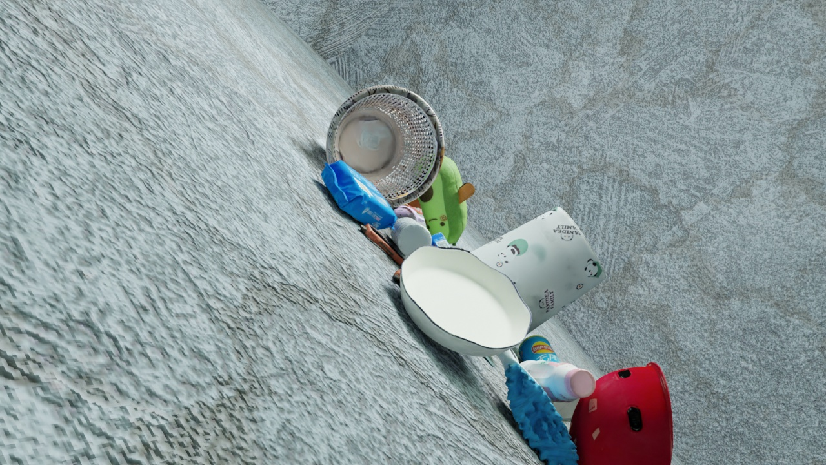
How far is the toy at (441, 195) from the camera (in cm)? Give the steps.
Opposite edges: (469, 182), (431, 233)
Physical span parallel to the image plane ≈ 13.3 cm
Span in pixels = √((469 − 431)² + (233 − 182)²) = 64 px
Focal length ≈ 590 px
Distance from the camera = focal length × physical span ÷ span in pixels = 590 × 13.3 ÷ 64 = 122.6 cm
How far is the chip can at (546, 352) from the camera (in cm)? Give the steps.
Opposite edges: (525, 338), (574, 408)
Physical span parallel to the image plane ≈ 17.1 cm
Span in pixels = √((574 − 525)² + (408 − 338)²) = 85 px
Distance from the camera = focal length × physical span ÷ span in pixels = 590 × 17.1 ÷ 85 = 118.7 cm
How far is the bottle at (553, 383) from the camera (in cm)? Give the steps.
Opposite edges: (523, 368), (592, 374)
Physical span parallel to the image plane ≈ 10.9 cm
Span in pixels = √((592 − 523)² + (374 − 368)²) = 69 px
Distance from the camera = focal length × physical span ÷ span in pixels = 590 × 10.9 ÷ 69 = 93.2 cm
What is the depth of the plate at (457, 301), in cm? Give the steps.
Opposite edges: (401, 264), (520, 342)
Physical span parallel to the image plane ≈ 20.7 cm
Span in pixels = √((520 − 401)² + (342 − 264)²) = 142 px
Distance from the camera = focal length × physical span ÷ span in pixels = 590 × 20.7 ÷ 142 = 86.0 cm
